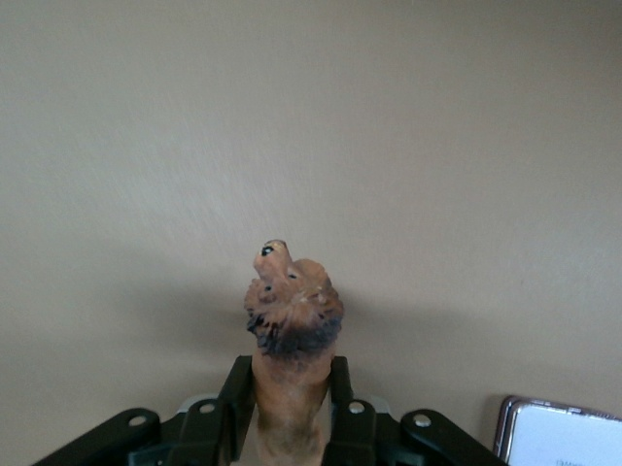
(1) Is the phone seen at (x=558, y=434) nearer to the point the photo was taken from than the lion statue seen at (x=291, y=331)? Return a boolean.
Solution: false
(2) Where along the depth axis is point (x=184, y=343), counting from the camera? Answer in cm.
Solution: Close to 20.3 centimeters.
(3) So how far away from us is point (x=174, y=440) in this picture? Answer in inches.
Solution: Its depth is about 4.2 inches.
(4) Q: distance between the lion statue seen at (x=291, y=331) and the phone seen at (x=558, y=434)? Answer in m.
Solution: Looks like 0.213 meters.
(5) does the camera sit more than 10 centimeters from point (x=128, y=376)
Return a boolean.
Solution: true
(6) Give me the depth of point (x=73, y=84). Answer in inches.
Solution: 7.8 inches, roughly.
